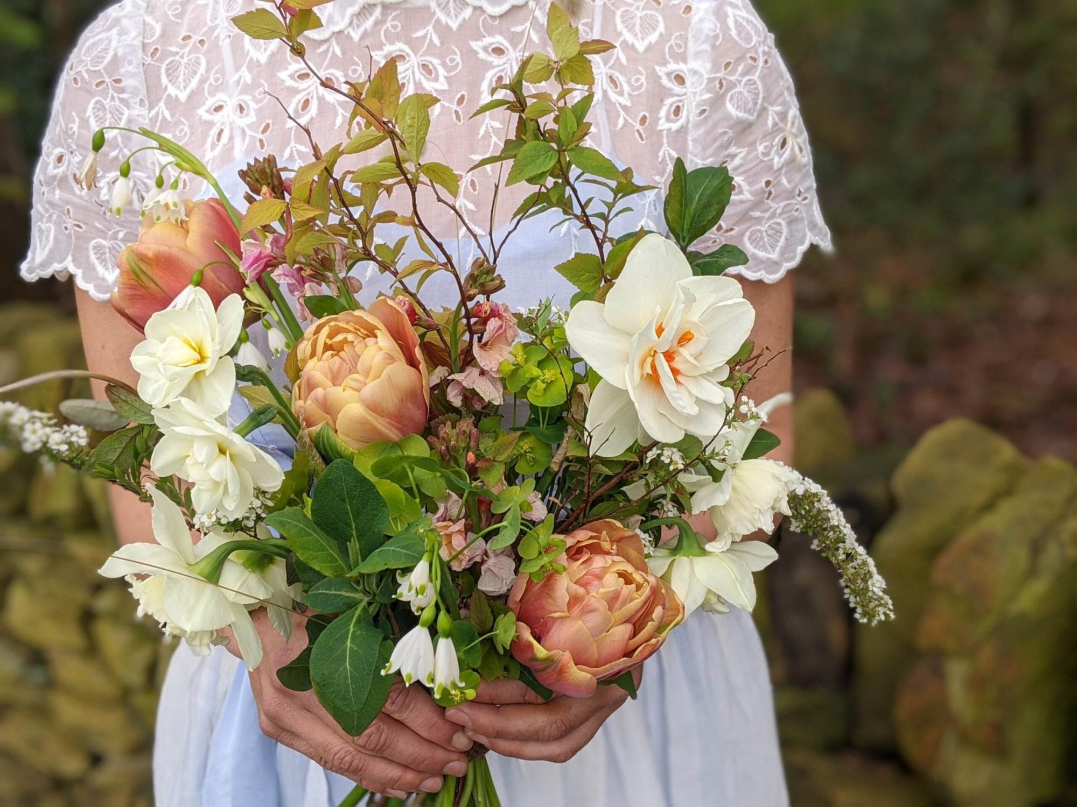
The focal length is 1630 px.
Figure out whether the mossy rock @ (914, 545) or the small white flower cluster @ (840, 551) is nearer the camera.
small white flower cluster
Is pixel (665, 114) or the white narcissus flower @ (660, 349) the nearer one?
white narcissus flower @ (660, 349)
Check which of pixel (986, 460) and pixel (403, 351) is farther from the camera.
pixel (986, 460)
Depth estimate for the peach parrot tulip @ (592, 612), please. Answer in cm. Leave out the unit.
74.5
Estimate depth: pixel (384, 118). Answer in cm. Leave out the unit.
74.2
